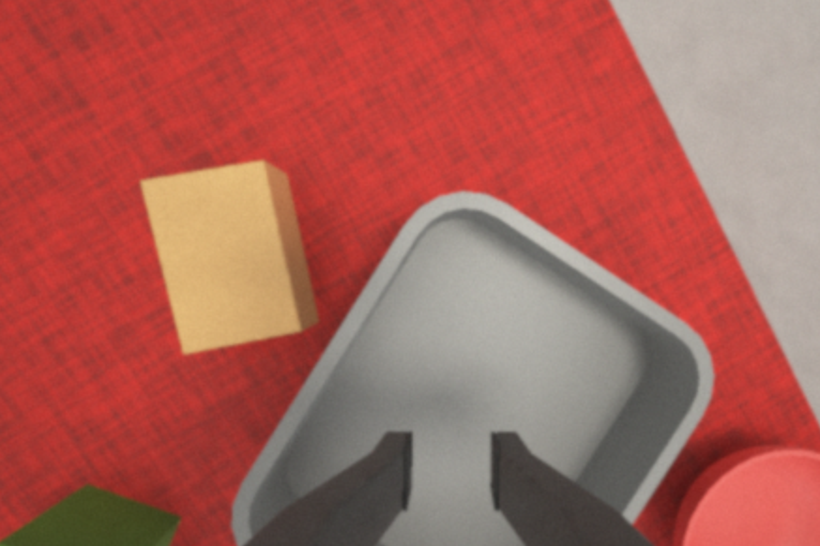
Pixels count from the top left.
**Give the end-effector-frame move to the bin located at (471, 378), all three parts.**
The move is 0.5 inches right, 0.3 inches up and 3.5 inches forward.

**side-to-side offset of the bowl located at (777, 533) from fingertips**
8.5 inches right to line up with the bowl located at (777, 533).

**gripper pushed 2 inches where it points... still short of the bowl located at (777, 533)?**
Yes.

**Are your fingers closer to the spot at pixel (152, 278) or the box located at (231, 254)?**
I'd say the box located at (231, 254).

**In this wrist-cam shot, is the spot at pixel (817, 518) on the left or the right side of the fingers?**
Right, that's it.

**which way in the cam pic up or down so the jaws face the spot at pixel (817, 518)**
Looks like down.

